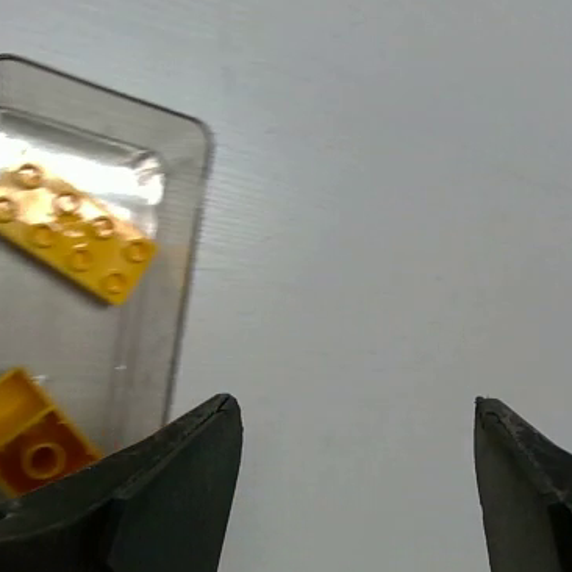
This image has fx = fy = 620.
On which side of the flat orange plate at (61, 233) does the gripper appear in the picture, right or left? right
For horizontal alignment with the stationary gripper, must the orange block at (24, 438) be moved to the left? Write 1 for yes and 0 for no. 0
Which vertical direction in the frame gets the flat orange plate at (61, 233) over to the orange block at (24, 438)? down
